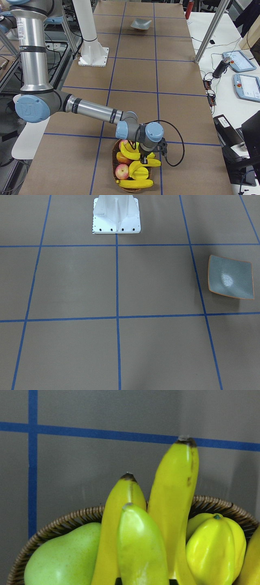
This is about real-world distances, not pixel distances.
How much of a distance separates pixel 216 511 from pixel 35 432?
22.7cm

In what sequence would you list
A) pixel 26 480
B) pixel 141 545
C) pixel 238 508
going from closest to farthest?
1. pixel 141 545
2. pixel 238 508
3. pixel 26 480

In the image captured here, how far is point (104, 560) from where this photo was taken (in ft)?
0.458

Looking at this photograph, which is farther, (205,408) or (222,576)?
(205,408)

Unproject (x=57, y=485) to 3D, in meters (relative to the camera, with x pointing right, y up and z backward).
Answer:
(-0.089, 0.002, -0.227)

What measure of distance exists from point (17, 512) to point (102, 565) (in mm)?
149

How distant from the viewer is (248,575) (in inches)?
7.79

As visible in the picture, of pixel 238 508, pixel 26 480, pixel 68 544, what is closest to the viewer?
pixel 68 544

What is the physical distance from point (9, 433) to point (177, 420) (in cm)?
19.8

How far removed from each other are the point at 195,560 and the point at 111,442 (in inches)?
6.24

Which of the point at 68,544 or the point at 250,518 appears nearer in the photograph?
the point at 68,544

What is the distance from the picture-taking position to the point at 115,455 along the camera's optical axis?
228 millimetres

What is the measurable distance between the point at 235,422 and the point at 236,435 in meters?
0.016

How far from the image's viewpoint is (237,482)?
244 millimetres

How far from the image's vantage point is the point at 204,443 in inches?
9.20

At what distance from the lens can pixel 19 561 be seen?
195 mm

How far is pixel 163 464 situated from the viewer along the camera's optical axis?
0.156 m

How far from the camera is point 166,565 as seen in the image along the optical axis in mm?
123

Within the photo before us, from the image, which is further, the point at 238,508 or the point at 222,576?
the point at 238,508

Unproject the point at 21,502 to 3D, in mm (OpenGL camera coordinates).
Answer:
(-131, -18, -227)

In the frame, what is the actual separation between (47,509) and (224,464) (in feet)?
0.753

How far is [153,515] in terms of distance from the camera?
15.9 cm

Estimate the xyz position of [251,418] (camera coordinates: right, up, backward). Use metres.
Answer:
(0.152, 0.086, -0.234)
